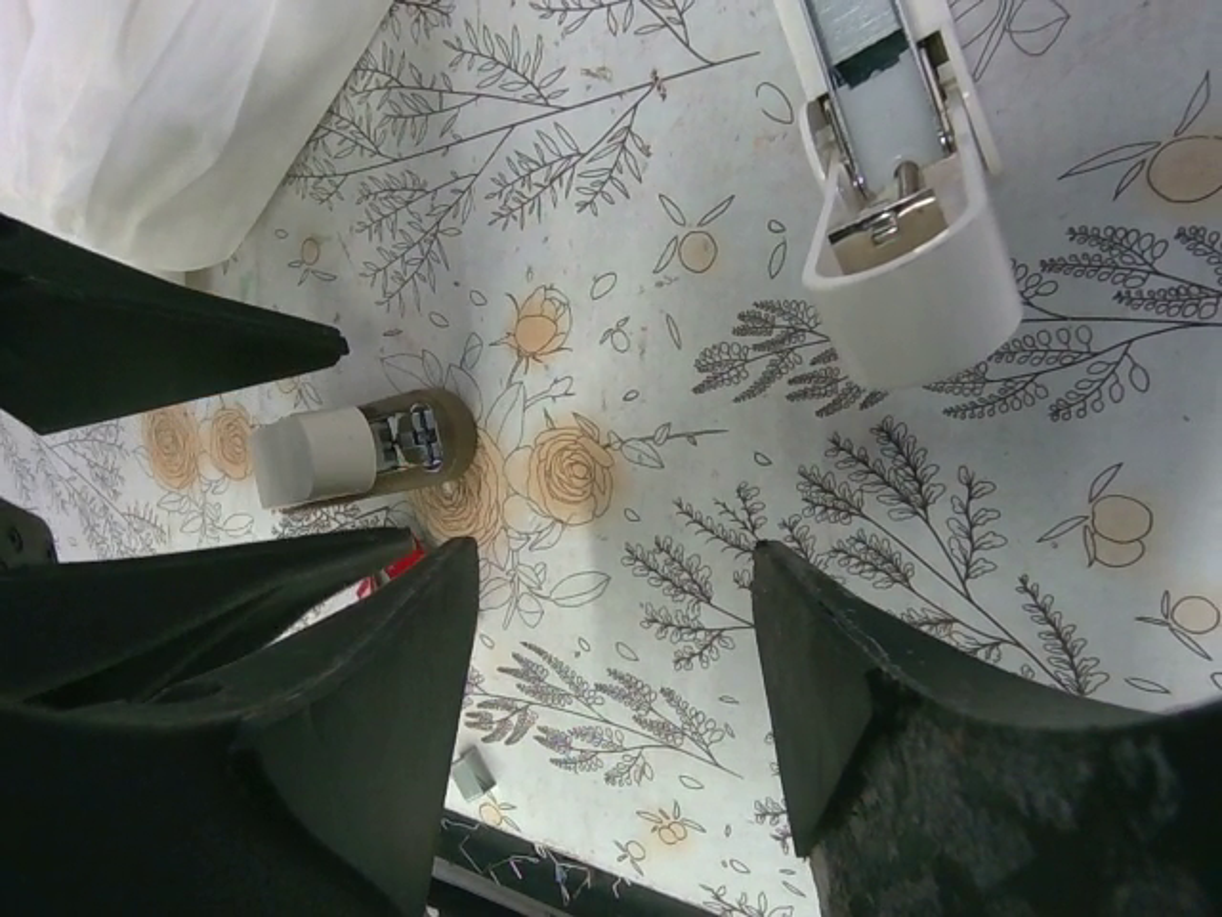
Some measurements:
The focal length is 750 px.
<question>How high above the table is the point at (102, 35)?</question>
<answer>Its height is 3.4 centimetres.</answer>
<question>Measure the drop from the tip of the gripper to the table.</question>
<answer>I'd estimate 3.5 centimetres.</answer>
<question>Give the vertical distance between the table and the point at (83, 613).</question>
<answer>It's 10.3 centimetres up.</answer>
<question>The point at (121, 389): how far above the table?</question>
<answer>It's 6.4 centimetres up.</answer>
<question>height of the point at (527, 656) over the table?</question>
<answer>It's 0.0 centimetres up.</answer>
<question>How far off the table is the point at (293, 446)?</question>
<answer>Its height is 4.7 centimetres.</answer>
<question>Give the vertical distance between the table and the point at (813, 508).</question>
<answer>Its height is 0.0 centimetres.</answer>
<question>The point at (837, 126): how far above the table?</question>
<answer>It's 2.2 centimetres up.</answer>
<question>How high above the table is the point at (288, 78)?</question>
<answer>Its height is 2.2 centimetres.</answer>
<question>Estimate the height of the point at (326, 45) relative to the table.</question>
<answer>Its height is 1.6 centimetres.</answer>
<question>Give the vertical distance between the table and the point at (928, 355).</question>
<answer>It's 6.7 centimetres up.</answer>
